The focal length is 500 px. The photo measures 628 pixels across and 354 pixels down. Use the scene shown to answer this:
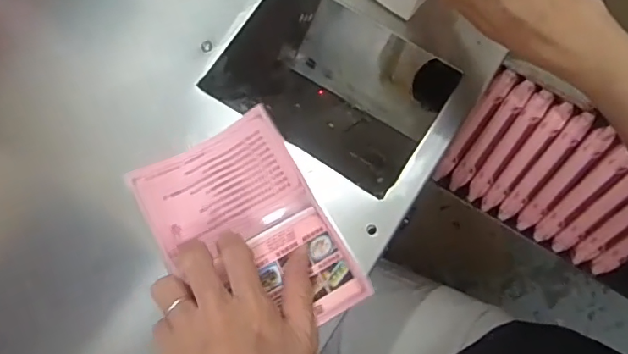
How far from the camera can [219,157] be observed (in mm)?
388

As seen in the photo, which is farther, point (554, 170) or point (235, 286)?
point (554, 170)

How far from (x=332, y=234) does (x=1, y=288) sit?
41.8 cm

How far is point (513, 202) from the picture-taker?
45.9 centimetres

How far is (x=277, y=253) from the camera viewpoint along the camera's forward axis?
35.1 centimetres

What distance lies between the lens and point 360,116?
1.809ft

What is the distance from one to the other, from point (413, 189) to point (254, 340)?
16.0 centimetres

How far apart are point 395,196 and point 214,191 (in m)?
0.136

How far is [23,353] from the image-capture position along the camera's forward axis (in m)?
0.570

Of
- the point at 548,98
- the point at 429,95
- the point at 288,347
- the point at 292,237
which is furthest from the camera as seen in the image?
the point at 429,95

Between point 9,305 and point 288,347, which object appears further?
point 9,305

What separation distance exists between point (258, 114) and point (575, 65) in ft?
0.707

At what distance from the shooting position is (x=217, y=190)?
37.9 centimetres

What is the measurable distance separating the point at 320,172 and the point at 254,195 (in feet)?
0.172

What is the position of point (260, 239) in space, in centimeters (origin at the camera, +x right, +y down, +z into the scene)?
(-3.8, 4.4, 35.3)

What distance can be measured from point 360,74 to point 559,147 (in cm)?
21.8

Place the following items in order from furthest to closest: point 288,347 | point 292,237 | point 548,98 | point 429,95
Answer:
point 429,95 > point 548,98 > point 292,237 > point 288,347

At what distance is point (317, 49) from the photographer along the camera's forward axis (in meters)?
0.562

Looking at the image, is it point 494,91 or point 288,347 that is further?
point 494,91

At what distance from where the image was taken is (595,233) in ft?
1.455

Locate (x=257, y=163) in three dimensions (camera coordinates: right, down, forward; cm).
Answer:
(-4.3, -1.0, 38.5)

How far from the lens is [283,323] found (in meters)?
0.318

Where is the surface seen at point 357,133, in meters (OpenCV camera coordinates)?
(0.044, -0.044, 0.512)
